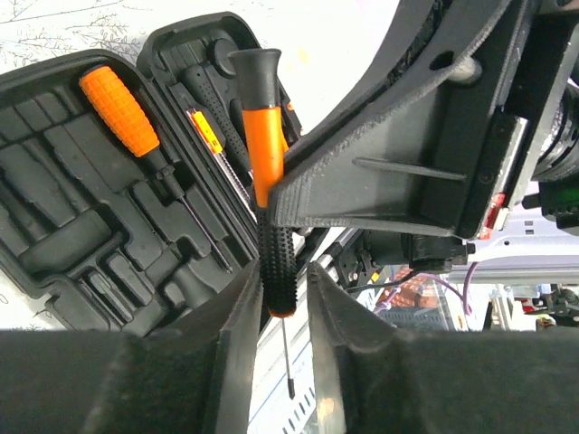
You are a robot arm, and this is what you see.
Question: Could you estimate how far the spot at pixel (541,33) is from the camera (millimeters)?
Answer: 129 millimeters

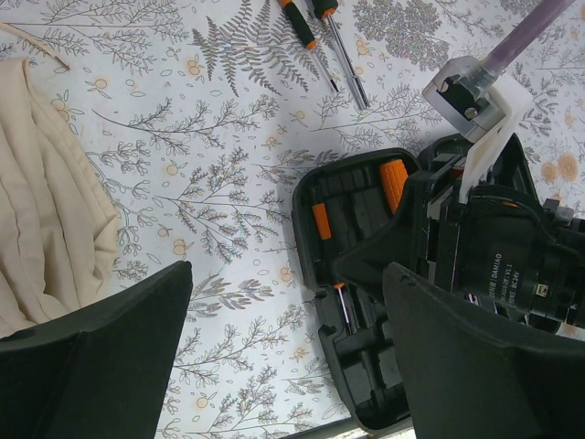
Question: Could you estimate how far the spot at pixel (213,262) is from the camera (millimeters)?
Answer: 313 millimeters

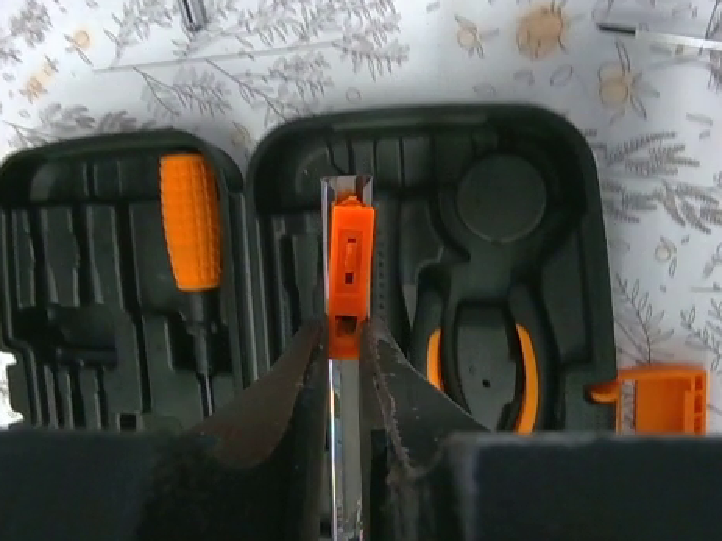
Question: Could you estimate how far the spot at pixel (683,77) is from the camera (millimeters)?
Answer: 234 millimeters

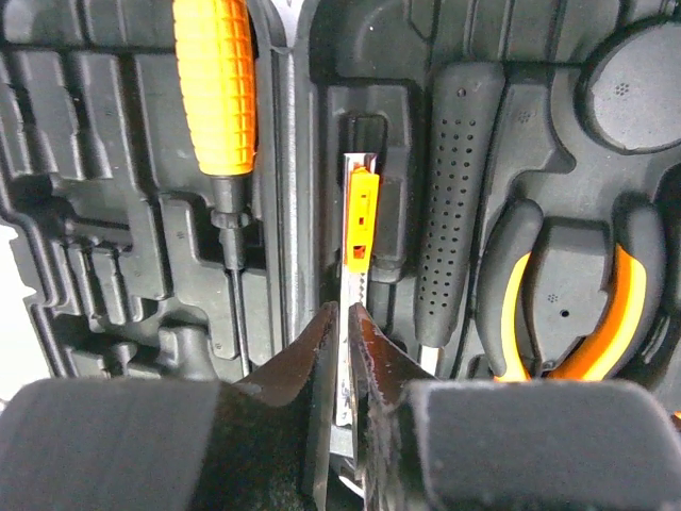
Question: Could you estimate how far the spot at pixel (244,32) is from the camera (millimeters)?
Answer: 139 millimeters

